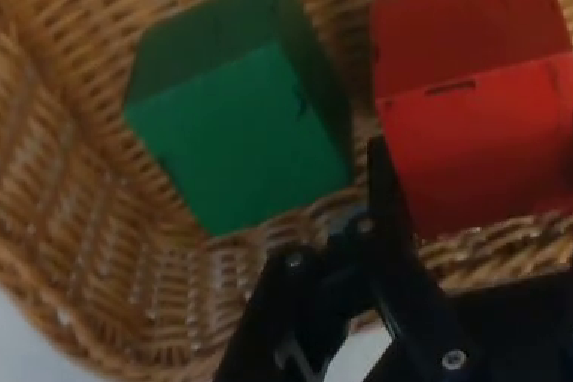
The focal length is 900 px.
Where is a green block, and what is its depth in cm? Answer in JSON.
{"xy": [236, 102], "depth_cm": 24.8}
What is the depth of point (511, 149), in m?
0.20
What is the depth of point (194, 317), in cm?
32.3
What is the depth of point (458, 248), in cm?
30.2
